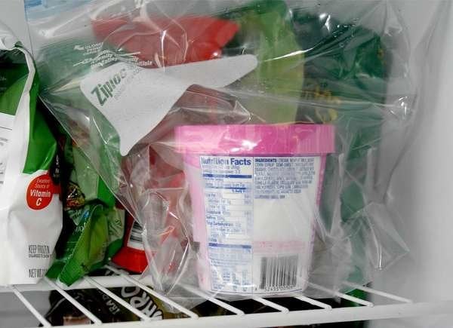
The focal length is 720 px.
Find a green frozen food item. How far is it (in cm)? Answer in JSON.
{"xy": [345, 106], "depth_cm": 48.3}
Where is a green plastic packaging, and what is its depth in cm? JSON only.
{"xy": [84, 219], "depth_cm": 51.1}
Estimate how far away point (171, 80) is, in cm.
46.5
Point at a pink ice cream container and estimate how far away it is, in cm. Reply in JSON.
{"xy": [255, 203], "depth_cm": 44.2}
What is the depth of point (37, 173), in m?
0.482
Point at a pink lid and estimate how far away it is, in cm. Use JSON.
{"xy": [257, 139], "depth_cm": 43.4}
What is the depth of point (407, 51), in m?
0.500
